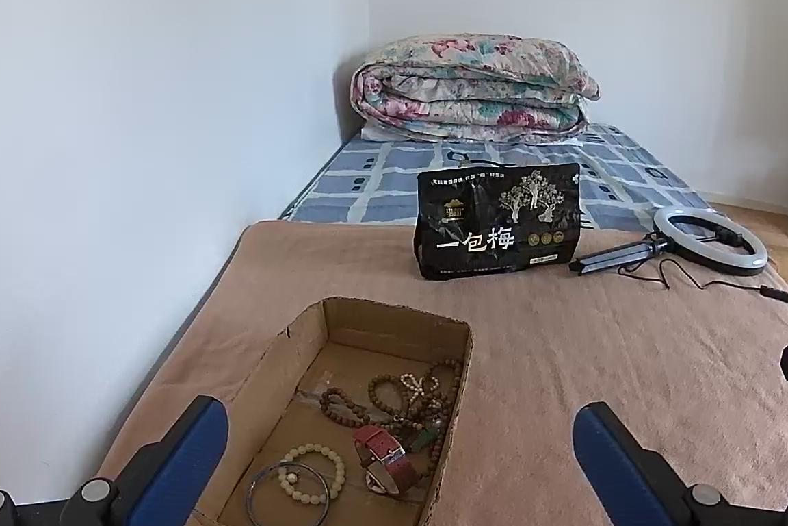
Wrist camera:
Input: When you look at this photo, can you tell me which of the two, the cardboard box near (x=339, y=343) or the red-strapped watch, is positioned farther away from the camera that took it? Tell me briefly.
Output: The cardboard box, by depth.
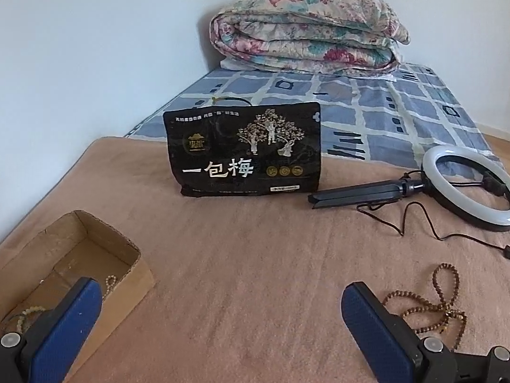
Input: When you look at this photo, can you tell me which of the two, the black snack bag or the blue-and-white checked sheet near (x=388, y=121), is positioned farther away from the camera that took it? Tell me briefly.
Output: The blue-and-white checked sheet, by depth.
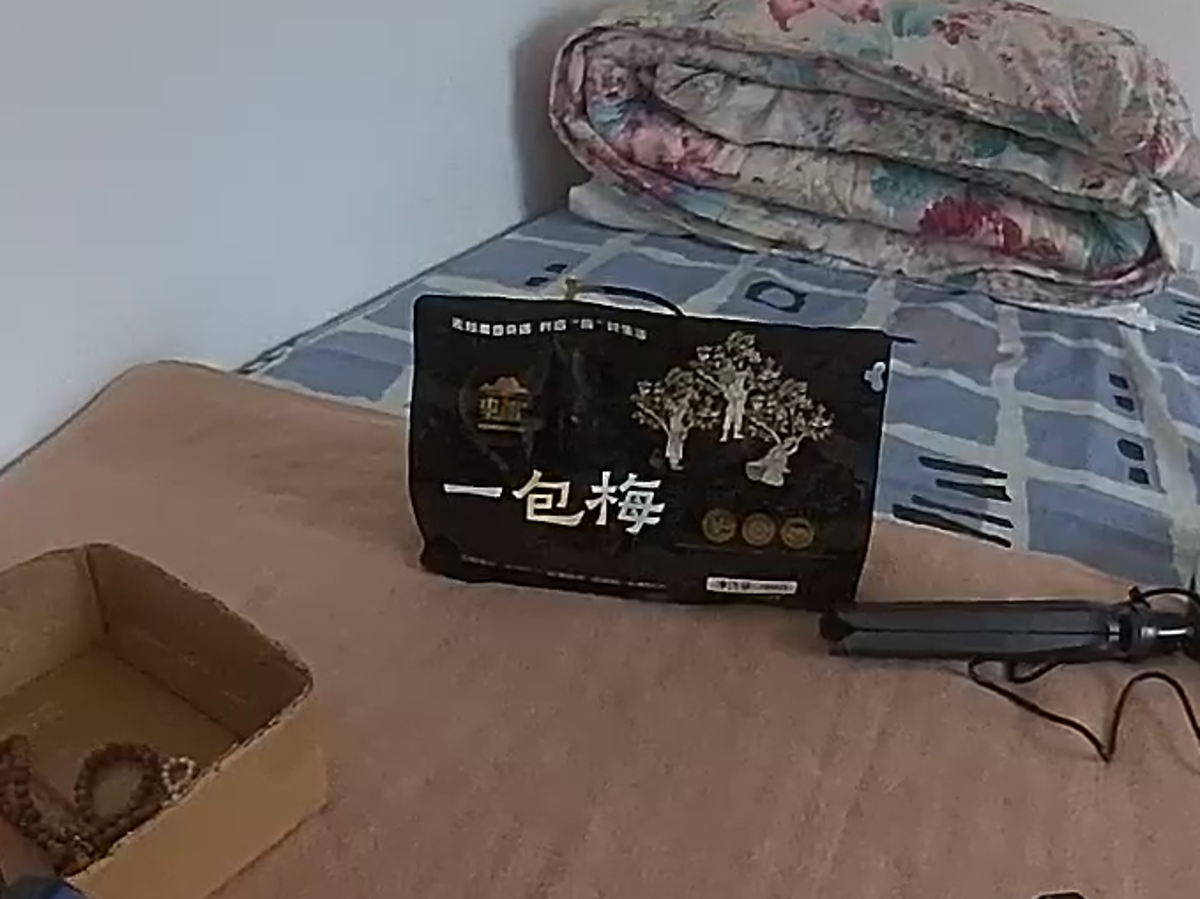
Input: When you look at this photo, can you tell me which of the two, the floral quilt near (x=1006, y=151) or the blue-and-white checked sheet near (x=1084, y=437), is positioned farther away from the camera that took it? Tell me briefly.
Output: The floral quilt, by depth.
